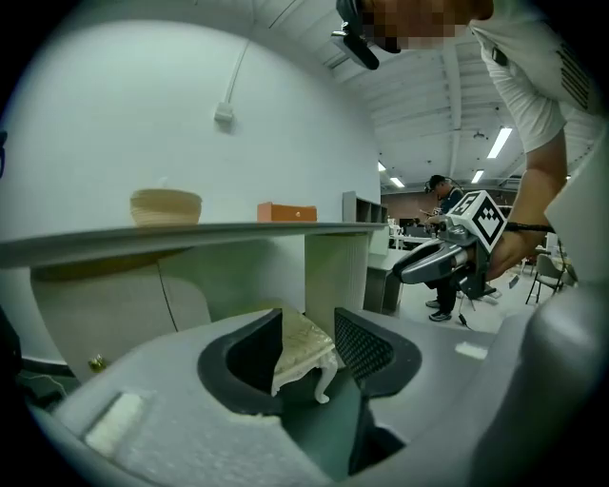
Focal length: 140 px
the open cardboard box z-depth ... No open cardboard box visible
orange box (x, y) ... x=285, y=212
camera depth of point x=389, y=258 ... 131.2 cm
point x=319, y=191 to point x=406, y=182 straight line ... 576.8 cm
